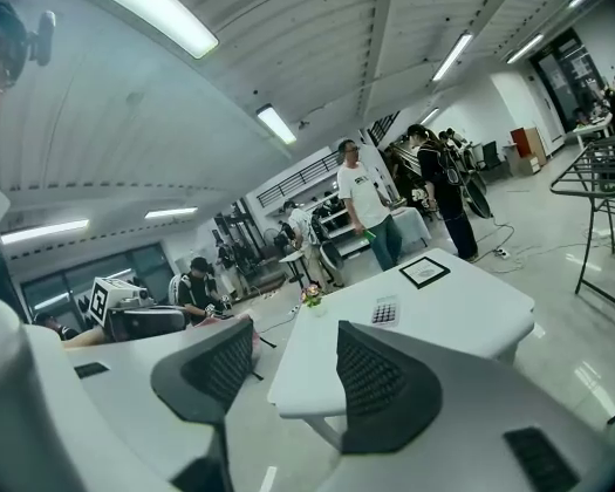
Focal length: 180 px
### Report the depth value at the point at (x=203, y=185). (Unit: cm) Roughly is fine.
about 333 centimeters

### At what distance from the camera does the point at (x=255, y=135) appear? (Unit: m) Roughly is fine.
about 2.62 meters

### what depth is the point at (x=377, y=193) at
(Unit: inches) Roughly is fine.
about 77 inches

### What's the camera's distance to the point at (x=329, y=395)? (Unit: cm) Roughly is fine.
about 40 centimeters

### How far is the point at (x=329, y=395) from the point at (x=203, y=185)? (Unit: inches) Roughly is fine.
about 161 inches

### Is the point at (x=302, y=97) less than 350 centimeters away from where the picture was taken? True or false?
true

